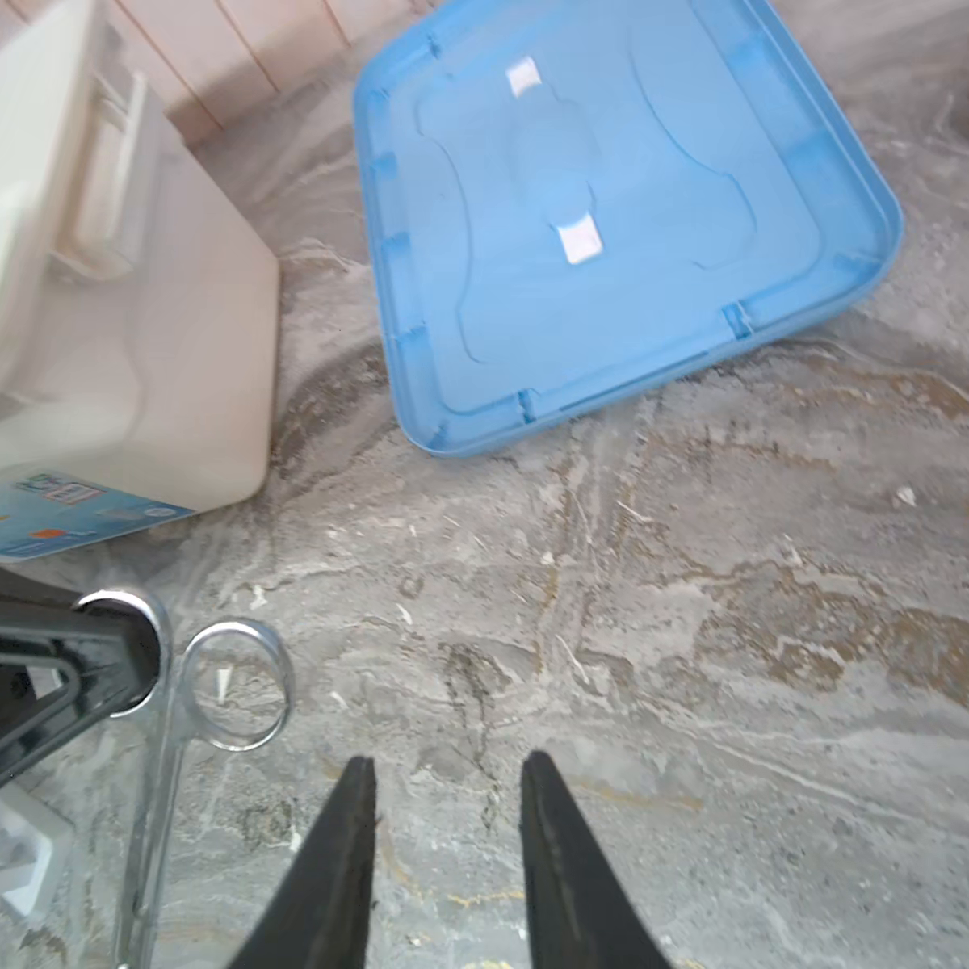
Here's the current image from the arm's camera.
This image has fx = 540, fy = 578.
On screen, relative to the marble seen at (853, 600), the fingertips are lower.
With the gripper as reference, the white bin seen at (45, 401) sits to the left.
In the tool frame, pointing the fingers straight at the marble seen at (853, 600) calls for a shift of 0.158 meters right and 0.046 meters down.
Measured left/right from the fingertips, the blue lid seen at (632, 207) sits 0.105 meters right.
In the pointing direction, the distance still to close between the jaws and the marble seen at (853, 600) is 0.101 meters.
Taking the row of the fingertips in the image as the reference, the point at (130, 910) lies below it.
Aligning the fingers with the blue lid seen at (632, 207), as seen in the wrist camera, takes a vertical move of 0.077 meters up.
